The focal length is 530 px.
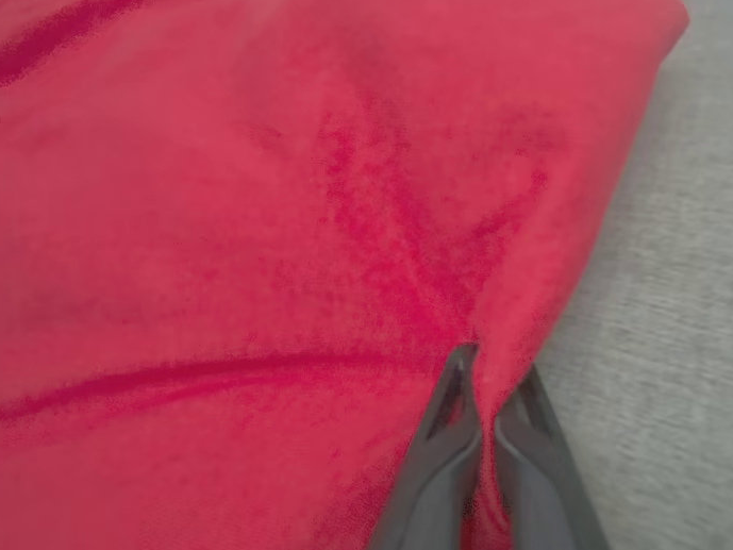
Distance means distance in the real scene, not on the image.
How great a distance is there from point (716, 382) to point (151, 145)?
0.14 metres

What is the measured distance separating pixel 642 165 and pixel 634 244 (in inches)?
0.83

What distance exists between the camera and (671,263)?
3.77 inches

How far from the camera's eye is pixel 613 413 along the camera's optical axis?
87 mm

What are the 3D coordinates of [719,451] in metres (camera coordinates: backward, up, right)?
(-0.076, -0.030, 0.059)

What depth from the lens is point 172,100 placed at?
0.512 ft

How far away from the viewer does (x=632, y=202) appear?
10.6cm

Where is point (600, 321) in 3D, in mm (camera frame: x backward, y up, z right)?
(-96, -9, 46)

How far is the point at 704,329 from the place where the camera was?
87 mm

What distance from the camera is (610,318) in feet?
0.31

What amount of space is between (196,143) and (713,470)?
5.36 inches

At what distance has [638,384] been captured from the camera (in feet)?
0.29

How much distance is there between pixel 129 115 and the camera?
157 mm

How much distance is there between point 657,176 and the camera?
0.11 m

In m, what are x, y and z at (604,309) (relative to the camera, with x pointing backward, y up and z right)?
(-0.097, -0.006, 0.047)
